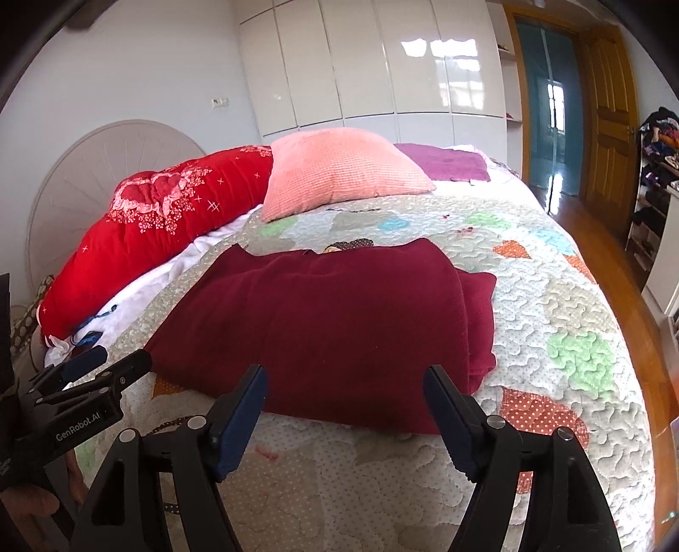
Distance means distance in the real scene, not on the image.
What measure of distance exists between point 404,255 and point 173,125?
184.9 centimetres

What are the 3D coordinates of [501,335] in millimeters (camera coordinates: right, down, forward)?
(160, 33, 225)

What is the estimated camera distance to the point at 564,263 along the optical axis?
28.6cm

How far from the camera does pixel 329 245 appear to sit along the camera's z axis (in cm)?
43.8

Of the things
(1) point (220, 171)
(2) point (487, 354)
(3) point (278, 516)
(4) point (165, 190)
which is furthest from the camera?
(1) point (220, 171)

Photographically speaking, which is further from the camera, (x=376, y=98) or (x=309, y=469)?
(x=376, y=98)

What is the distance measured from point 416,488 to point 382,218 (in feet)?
1.454

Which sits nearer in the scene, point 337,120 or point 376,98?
point 376,98

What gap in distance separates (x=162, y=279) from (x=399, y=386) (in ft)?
1.768

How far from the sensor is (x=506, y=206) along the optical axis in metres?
0.459

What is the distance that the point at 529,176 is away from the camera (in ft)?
6.460

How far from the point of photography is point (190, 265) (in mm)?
500

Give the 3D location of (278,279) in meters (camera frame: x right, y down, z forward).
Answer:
(-0.079, -0.029, 0.324)

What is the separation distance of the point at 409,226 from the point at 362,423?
0.351 meters

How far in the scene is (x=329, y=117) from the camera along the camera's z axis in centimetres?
173.5

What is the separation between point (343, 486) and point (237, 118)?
8.023 feet

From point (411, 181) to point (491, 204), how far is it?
0.191m

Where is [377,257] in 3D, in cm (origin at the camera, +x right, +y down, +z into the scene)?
(4.5, -5.5, 32.1)

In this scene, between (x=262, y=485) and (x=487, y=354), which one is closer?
(x=262, y=485)

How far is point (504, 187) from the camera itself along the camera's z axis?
1.852 ft

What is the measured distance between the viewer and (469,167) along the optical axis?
0.660 m

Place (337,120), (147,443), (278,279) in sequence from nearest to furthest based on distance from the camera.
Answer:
(147,443) < (278,279) < (337,120)

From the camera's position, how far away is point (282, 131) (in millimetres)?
1930
